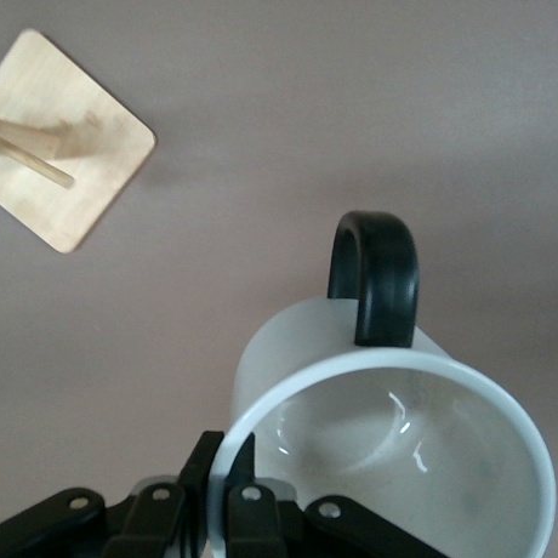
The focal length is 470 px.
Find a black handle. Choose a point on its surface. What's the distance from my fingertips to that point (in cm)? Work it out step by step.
Where the fingertips would meet: at (223, 474), depth ≈ 16.4 cm
Black handle: at (374, 267), depth ≈ 12.2 cm
Ahead = object depth - fingertip depth = 12.2 - 16.4 = -4.2 cm
Right of the fingertips ≈ 4.2 cm
Down from the fingertips ≈ -7.0 cm
Distance = √(ahead² + right² + down²) = √((-4.2)² + 4.2² + (-7.0)²) = 9.2 cm
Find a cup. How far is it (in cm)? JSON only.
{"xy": [358, 409], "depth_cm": 19.6}
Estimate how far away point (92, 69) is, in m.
0.47
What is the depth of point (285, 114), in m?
0.47
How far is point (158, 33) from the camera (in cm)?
45.7
